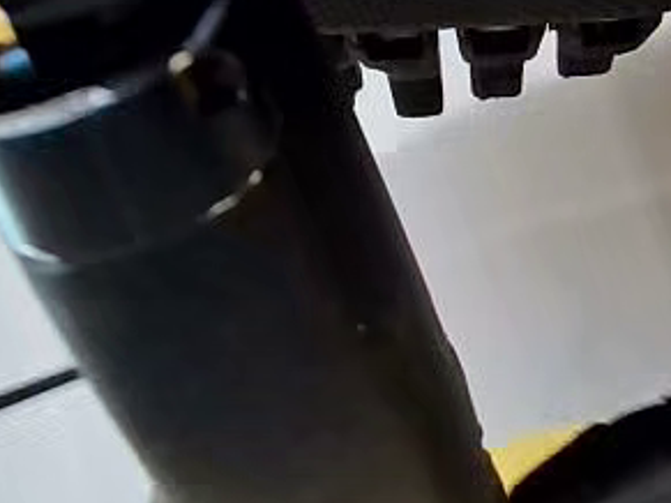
(1) Measure how far pixel 349,24 and pixel 377,220 are from each other. Report lengths in millimeters.
Solution: 21
(2) Range to pixel 217,374, in millimeters?
Solution: 62
(3) What is the distance between the camera and pixel 395,476, in millimeters?
Solution: 67
